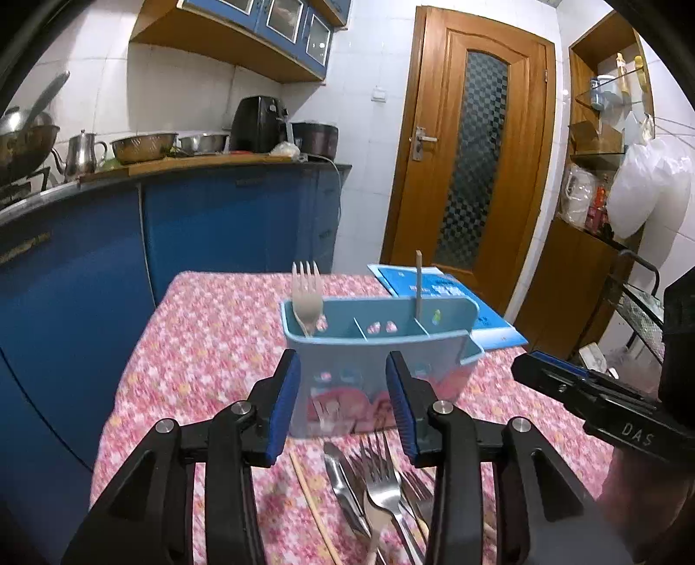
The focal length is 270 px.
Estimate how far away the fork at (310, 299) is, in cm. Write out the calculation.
Real size ≈ 2.5 cm
Edges: (292, 299), (322, 299)
Size in pixels = 322 - 292 = 30 px
Distance from the camera = focal length · real size / size in pixels = 270 · 2.5 / 30 = 22.5 cm
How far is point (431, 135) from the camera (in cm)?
113.0
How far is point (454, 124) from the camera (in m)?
1.08
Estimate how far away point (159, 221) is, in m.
0.44
